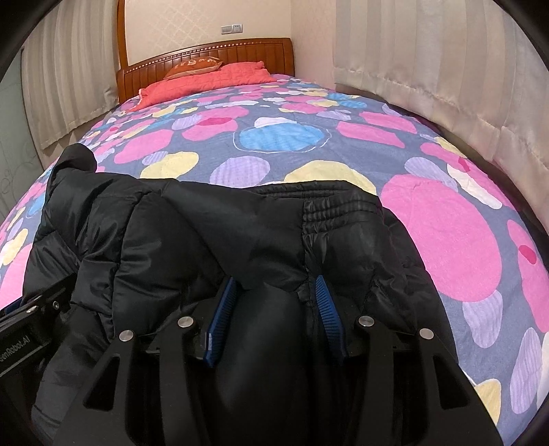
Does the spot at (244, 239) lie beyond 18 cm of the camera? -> no
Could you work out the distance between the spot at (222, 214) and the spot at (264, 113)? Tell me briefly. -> approx 40.8 cm
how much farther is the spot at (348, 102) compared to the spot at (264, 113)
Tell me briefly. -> Roughly 11.6 cm.
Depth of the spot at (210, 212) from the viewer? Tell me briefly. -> Looks like 11.8 cm.
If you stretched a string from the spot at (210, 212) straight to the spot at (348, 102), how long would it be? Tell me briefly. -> Around 63.8 cm, point to point.
